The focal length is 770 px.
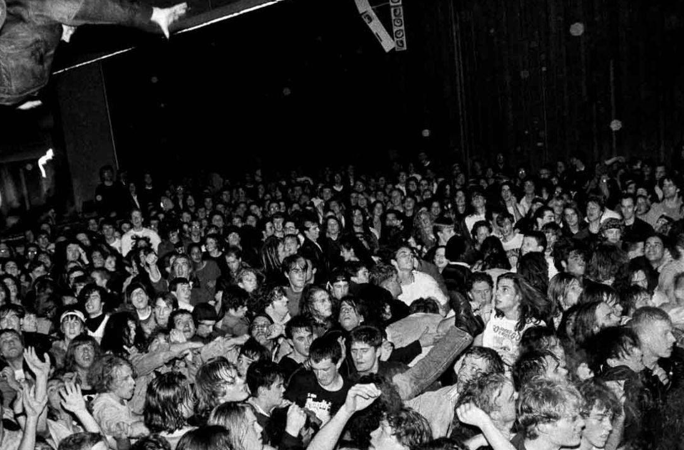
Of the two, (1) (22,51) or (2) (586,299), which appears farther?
(2) (586,299)

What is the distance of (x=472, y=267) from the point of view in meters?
6.24

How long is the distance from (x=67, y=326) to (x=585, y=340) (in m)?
3.32

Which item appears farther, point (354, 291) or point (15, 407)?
point (354, 291)

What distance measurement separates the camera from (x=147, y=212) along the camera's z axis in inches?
528

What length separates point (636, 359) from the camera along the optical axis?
11.7 feet

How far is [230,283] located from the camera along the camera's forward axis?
634 cm

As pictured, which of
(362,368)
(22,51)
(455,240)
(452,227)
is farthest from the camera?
(452,227)

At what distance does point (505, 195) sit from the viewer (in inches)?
352

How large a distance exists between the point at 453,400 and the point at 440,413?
89 mm

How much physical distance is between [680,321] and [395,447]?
2.18 meters

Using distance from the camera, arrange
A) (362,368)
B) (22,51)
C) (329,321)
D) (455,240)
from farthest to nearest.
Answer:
(455,240)
(329,321)
(362,368)
(22,51)

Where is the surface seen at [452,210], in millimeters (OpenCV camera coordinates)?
(1293, -158, 9108)

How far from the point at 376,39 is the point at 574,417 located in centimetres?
1476

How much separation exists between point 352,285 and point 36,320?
255 centimetres

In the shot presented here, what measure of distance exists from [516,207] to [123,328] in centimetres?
506

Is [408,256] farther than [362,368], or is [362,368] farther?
[408,256]

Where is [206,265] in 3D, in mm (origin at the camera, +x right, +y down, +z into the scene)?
(-1243, 372, 7020)

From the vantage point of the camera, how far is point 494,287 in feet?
15.9

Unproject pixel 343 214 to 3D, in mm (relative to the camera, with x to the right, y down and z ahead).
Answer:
(16, -128, 9469)

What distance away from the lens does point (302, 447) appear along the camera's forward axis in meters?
3.34

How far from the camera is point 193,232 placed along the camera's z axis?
385 inches

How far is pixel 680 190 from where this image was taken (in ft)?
28.1
